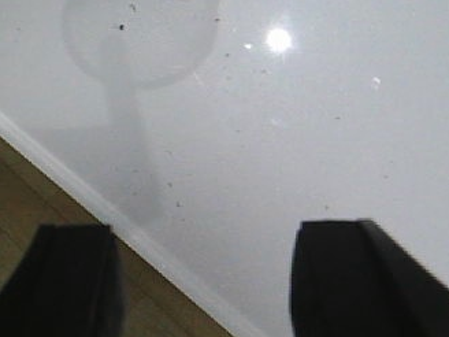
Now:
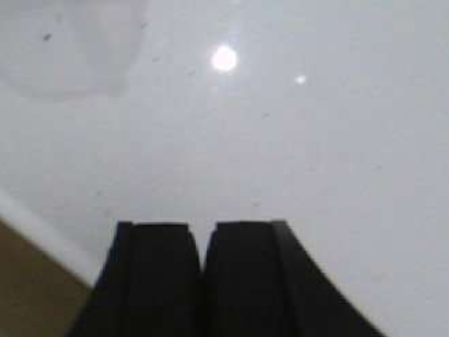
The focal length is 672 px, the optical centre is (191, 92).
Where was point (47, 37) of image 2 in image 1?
[121, 27]
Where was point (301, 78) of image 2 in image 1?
[376, 83]
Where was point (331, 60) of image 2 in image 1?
[404, 63]
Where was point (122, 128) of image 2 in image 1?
[193, 122]
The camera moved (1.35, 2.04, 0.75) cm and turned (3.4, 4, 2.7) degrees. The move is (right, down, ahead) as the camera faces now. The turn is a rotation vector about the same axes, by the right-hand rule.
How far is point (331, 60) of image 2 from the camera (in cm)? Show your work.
Match in image 1: (404, 63)
Lens distortion: small
Corrected for the turn = (404, 63) rotated by (-3.4, -4, -2.7) degrees = (353, 94)
Parallax in y = 94 - 60 = 34 px
Pixels from centre = 94 - 92 = 2 px
Depth = (focal length * move down - pixels from centre * move ahead) / parallax = (672 * 2.04 - 2 * 0.75) / 34 = (1370.88 - 1.5) / 34 = 1369.38 / 34 = 40.3 cm
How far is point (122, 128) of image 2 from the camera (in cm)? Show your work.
Match in image 1: (193, 122)
Lens distortion: small
Corrected for the turn = (193, 122) rotated by (-3.4, -4, -2.7) degrees = (148, 163)
Parallax in y = 163 - 128 = 35 px
Pixels from centre = 163 - 92 = 71 px
Depth = (focal length * move down - pixels from centre * move ahead) / parallax = (672 * 2.04 - 71 * 0.75) / 35 = (1370.88 - 53.25) / 35 = 1317.63 / 35 = 37.6 cm
